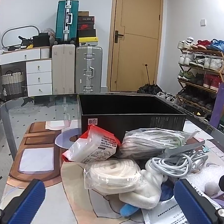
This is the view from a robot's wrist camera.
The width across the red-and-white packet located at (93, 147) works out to 2.1 inches.
